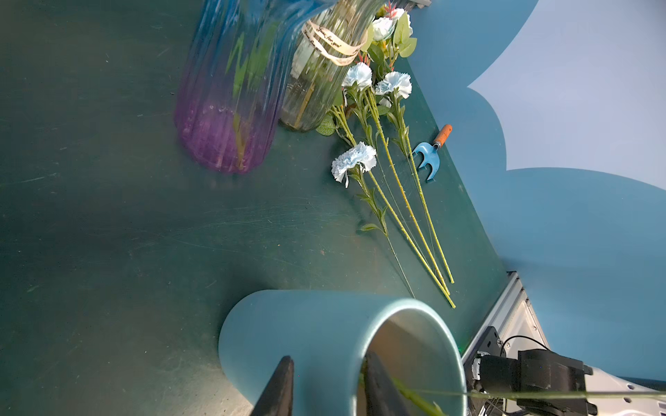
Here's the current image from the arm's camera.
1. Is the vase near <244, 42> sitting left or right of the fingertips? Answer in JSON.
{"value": "left"}
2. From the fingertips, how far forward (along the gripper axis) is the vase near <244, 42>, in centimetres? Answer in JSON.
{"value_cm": 13.4}
